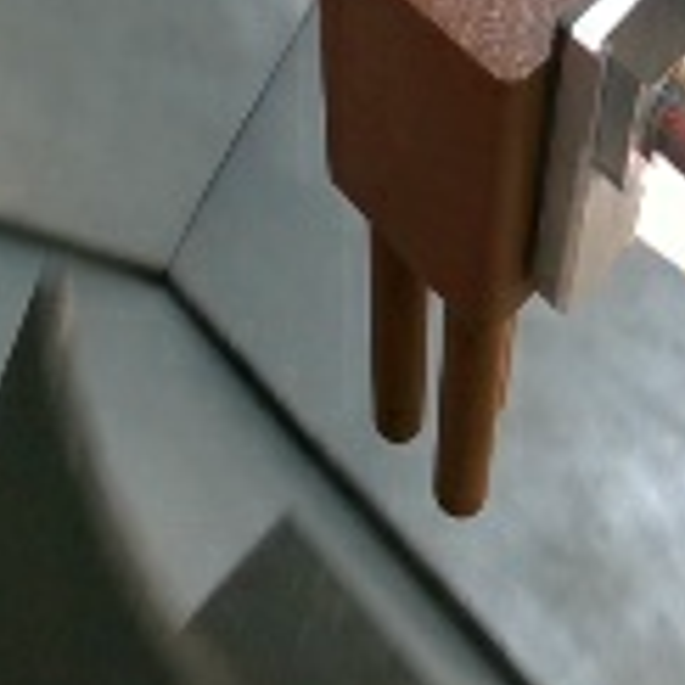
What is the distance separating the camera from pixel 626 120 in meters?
0.101

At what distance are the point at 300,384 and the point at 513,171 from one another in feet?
1.027

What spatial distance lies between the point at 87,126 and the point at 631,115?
380mm

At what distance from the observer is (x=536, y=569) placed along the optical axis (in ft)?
1.178

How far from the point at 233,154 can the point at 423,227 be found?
40.8 cm

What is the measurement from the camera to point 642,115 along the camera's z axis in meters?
0.101

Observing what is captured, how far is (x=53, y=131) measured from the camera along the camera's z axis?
42.3cm

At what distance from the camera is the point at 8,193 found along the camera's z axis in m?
0.398

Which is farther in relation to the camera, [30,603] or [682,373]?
[682,373]

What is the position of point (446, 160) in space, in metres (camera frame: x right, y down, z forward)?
(0.014, -0.019, 0.119)

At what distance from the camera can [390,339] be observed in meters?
0.171

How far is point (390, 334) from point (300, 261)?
0.302 metres

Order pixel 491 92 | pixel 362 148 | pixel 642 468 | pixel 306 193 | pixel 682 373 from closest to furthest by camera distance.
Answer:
pixel 491 92 → pixel 362 148 → pixel 642 468 → pixel 682 373 → pixel 306 193

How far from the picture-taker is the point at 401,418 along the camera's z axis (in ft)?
0.599

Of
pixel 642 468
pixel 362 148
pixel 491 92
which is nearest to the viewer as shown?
pixel 491 92

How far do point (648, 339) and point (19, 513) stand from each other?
0.337 m

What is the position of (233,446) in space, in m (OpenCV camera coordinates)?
(-0.045, 0.033, 0.375)

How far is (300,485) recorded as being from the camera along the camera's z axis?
384 millimetres

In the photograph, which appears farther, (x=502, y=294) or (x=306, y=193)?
(x=306, y=193)

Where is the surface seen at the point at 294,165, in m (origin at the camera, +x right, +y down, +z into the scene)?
(-0.027, -0.077, 0.514)

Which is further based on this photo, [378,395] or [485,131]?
[378,395]

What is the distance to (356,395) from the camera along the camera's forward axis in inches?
16.37

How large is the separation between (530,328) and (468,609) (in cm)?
12.5
